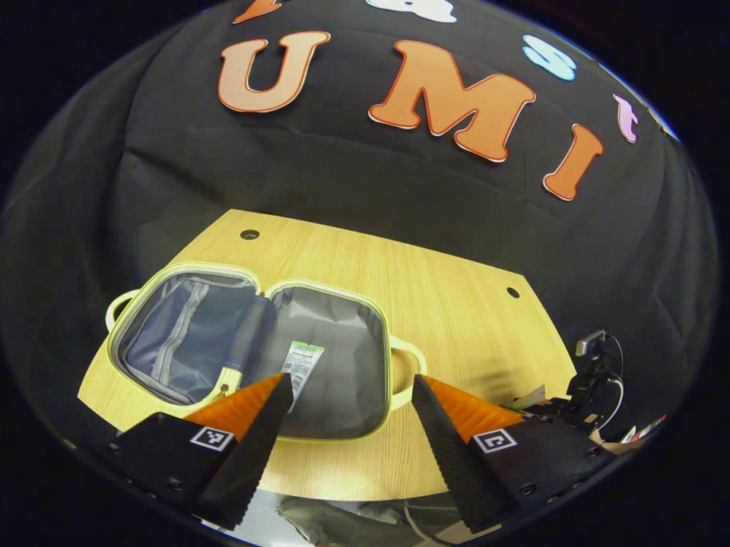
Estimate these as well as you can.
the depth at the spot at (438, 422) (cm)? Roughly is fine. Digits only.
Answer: 9
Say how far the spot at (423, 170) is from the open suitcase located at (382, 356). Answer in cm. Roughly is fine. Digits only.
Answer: 52
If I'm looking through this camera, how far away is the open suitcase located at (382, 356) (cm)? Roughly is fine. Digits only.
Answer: 38
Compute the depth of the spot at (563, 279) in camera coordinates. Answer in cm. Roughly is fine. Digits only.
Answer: 84
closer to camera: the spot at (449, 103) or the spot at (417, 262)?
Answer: spot at (449, 103)
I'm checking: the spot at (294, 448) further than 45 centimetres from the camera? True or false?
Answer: False
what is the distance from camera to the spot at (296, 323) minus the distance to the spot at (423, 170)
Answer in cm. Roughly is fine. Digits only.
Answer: -13
